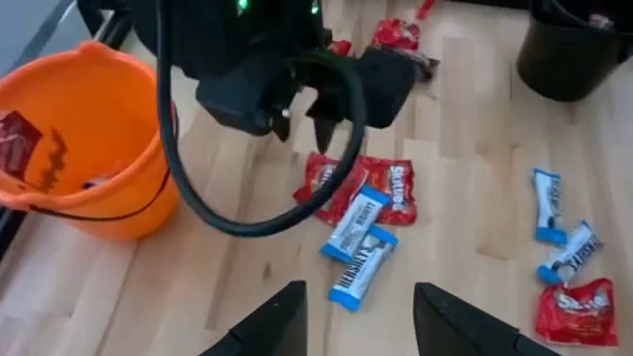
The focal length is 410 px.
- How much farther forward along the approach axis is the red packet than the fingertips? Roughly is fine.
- 27 cm.
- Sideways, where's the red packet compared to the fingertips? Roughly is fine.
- Left: 30 cm.
